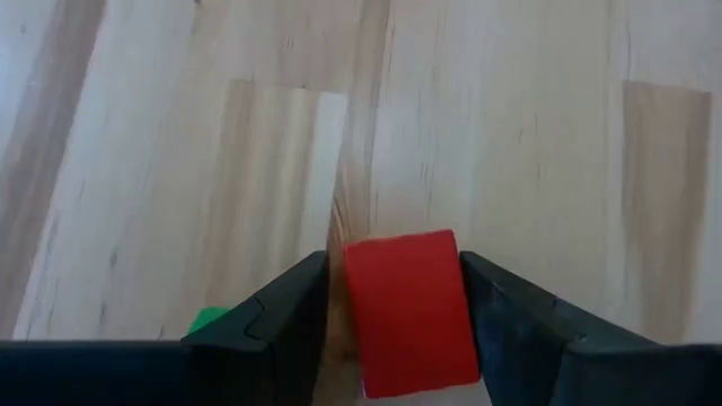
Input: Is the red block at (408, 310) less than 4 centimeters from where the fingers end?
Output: yes
